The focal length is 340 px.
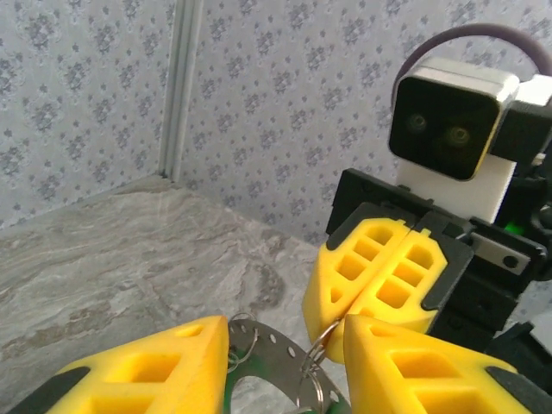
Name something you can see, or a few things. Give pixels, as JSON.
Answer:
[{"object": "ring", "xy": [226, 390]}, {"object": "keyring", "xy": [316, 371]}]

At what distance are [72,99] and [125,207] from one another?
0.22 meters

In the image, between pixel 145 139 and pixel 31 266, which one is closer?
pixel 31 266

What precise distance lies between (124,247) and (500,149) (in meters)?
0.56

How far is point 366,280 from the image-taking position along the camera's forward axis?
131 mm

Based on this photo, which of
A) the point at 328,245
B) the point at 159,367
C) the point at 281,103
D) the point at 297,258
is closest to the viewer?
the point at 159,367

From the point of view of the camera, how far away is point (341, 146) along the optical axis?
2.370 feet

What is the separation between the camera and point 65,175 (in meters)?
0.63

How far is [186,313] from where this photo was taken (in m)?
0.48

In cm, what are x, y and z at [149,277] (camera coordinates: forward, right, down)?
(52.4, -20.3, 10.8)

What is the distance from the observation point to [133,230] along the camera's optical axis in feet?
2.03

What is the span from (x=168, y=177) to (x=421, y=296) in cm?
86.0

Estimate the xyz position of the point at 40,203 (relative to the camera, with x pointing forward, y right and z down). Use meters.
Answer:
(0.604, -0.433, -0.006)

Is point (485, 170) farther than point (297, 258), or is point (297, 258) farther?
point (297, 258)

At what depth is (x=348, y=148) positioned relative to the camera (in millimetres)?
718

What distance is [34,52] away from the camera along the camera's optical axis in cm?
50.3

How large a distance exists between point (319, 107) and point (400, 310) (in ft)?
2.11

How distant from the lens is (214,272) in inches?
22.56
